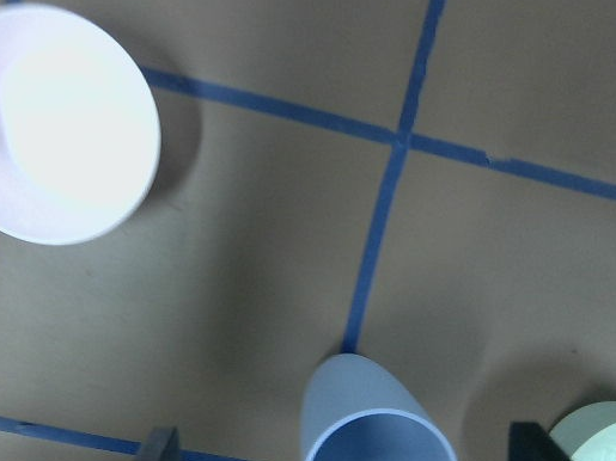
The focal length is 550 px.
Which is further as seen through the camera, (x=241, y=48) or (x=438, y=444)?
(x=241, y=48)

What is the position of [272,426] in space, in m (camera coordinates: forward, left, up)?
(0.373, 0.024, -0.133)

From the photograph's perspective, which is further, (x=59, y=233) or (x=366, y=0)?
(x=366, y=0)

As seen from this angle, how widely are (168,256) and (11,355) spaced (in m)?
0.12

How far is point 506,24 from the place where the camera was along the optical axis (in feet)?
1.11

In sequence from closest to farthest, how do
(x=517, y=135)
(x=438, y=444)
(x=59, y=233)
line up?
1. (x=438, y=444)
2. (x=59, y=233)
3. (x=517, y=135)

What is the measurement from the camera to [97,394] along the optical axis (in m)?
0.36

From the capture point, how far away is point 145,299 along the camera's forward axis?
0.35 meters

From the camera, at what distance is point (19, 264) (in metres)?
0.34

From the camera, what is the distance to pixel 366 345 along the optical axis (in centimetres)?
36.8

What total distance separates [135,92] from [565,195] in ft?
0.89

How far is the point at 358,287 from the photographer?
361 millimetres

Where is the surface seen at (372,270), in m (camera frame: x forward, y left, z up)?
(0.360, -0.042, -0.026)

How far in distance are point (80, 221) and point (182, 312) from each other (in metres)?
0.09

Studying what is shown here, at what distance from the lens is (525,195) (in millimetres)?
358

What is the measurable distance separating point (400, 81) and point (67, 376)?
283 mm

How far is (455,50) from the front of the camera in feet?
1.11

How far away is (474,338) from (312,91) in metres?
0.19

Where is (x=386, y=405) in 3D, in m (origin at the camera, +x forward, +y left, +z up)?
(0.272, -0.039, -0.086)

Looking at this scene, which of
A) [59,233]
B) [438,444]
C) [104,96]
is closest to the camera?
[438,444]

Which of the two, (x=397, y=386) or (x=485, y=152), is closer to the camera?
(x=397, y=386)

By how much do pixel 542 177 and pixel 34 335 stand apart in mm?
340

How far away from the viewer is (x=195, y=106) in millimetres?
334
